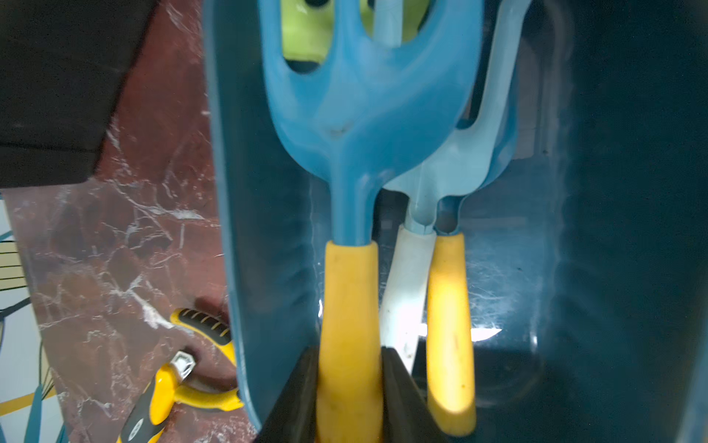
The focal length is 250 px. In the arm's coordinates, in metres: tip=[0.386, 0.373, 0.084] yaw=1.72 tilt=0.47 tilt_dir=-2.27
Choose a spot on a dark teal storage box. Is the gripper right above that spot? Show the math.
Dark teal storage box: pixel (586, 229)
Spot straight below the gripper: (349, 359)
Offset right in the picture ≈ 0.094 m
Offset up in the picture ≈ 0.045 m
Picture right, in the arm's axes = (cos(yaw), sin(yaw)) = (cos(1.72), sin(1.72)) = (-0.149, 0.989)
Picture up, in the arm's axes = (-sin(yaw), cos(yaw)) = (-0.989, -0.149)
Move = offset right × picture right + offset up × picture up = 0.094 × (-0.149, 0.989) + 0.045 × (-0.989, -0.149) = (-0.059, 0.086) m
Goal = tip + move = (0.386, 0.373) + (-0.059, 0.086) = (0.327, 0.459) m
Length of the move = √((-0.059)² + 0.086²) = 0.104 m
Lined up (within 0.02 m)? 0.104 ≥ 0.02, so no
